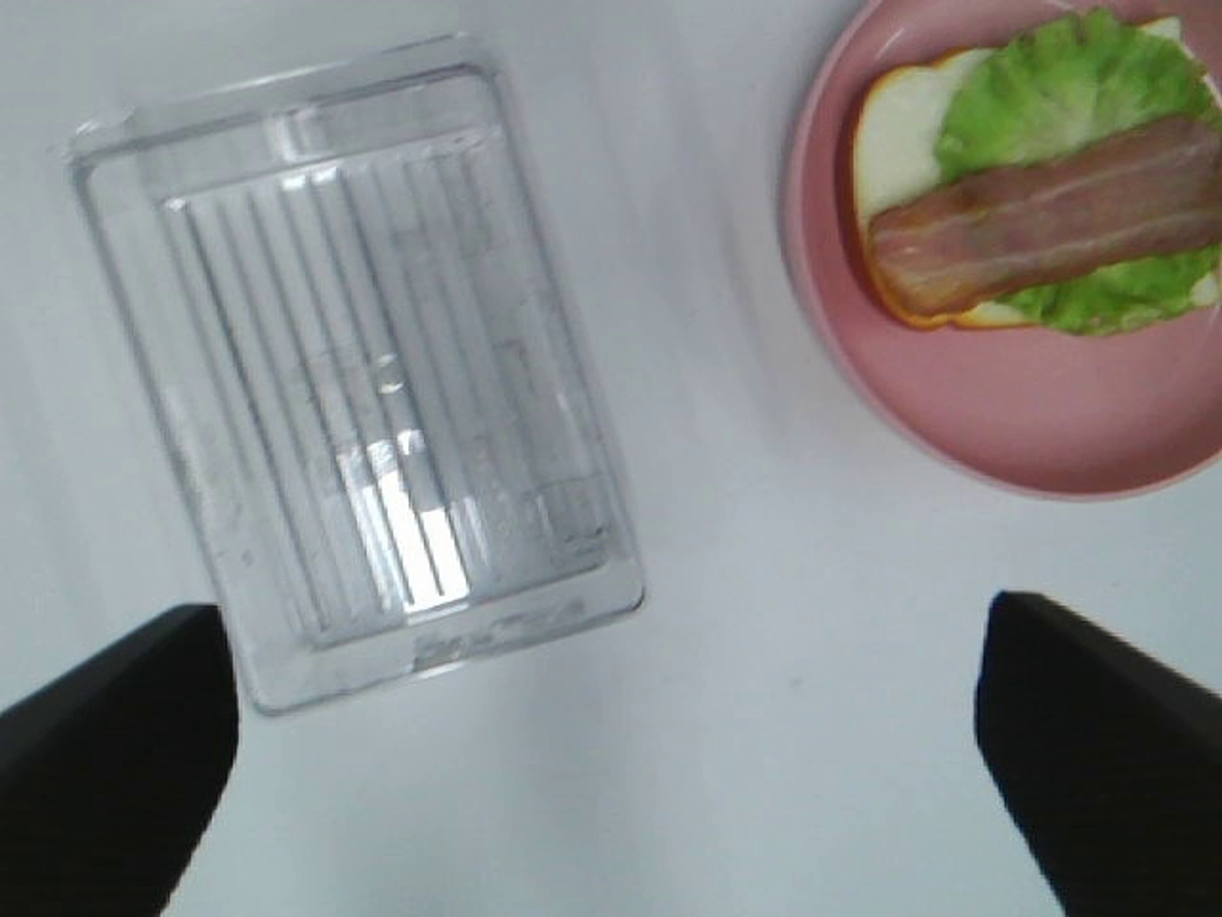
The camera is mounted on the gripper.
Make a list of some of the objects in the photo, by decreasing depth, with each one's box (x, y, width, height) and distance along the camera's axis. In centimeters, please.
- pink plate: [785, 0, 437, 497]; 36.5 cm
- clear plastic tray: [73, 38, 569, 673]; 34.2 cm
- green lettuce leaf: [936, 8, 286, 326]; 34.0 cm
- bacon strip: [869, 115, 353, 202]; 33.6 cm
- bread slice: [852, 17, 370, 312]; 33.5 cm

